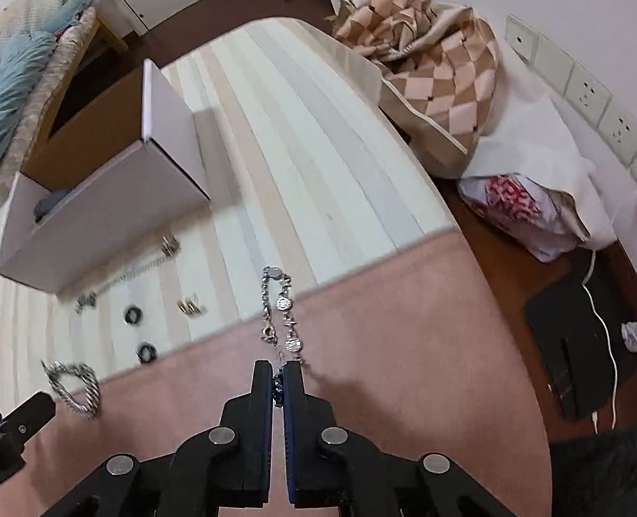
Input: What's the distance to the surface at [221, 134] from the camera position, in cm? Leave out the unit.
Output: 24.2
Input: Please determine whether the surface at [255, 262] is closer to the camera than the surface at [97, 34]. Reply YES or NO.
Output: YES
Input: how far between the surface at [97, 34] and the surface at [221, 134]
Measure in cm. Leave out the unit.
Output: 222.9
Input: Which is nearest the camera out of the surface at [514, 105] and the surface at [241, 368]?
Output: surface at [241, 368]
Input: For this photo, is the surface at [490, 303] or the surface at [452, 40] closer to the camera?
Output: surface at [490, 303]
